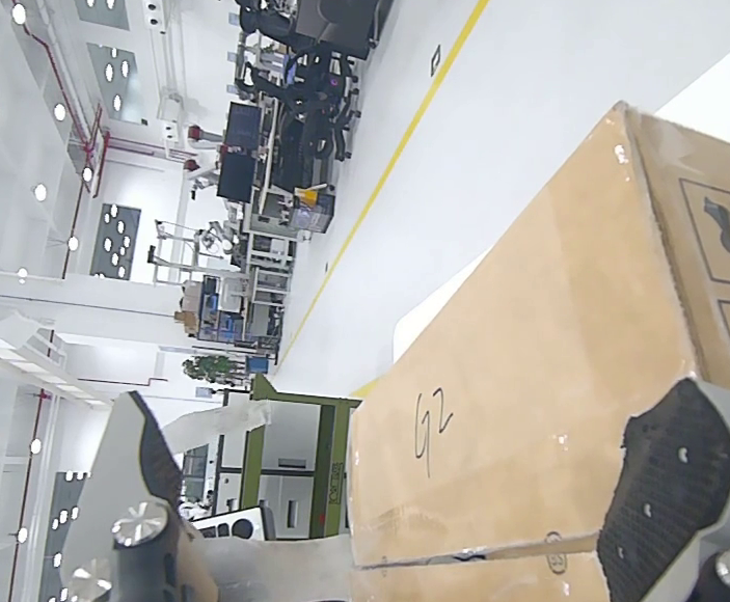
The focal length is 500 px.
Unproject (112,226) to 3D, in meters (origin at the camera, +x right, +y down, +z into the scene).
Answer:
(-2.935, -0.833, 6.104)

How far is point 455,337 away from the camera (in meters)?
0.214

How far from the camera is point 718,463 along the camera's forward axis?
66 millimetres

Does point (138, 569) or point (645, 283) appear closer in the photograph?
point (138, 569)

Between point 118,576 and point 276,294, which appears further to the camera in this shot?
point 276,294

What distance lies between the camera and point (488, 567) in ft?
0.534

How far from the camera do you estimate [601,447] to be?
0.118 m

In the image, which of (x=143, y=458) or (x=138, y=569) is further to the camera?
(x=143, y=458)

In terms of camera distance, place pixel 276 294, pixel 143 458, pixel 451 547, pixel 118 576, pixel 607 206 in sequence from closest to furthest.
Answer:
pixel 118 576, pixel 143 458, pixel 607 206, pixel 451 547, pixel 276 294

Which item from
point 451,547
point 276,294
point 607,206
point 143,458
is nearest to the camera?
point 143,458

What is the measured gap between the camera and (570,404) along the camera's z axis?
132mm

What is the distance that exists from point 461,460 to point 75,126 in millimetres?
7372

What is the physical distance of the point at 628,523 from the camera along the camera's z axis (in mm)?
75

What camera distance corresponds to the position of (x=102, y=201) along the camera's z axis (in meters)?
6.159

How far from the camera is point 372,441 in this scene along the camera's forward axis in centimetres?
31.3

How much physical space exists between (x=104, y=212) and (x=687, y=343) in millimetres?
6860

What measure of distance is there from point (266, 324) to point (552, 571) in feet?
17.891

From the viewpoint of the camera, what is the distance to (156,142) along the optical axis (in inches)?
241.99

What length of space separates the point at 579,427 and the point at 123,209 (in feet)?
22.050

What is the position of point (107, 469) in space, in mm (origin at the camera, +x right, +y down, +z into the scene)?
(-51, 33, 97)

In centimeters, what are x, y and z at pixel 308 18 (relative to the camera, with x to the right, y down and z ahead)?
(-36.4, -180.6, 343.0)

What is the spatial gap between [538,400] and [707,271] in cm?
6.0

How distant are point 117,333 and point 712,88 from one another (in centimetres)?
614.4
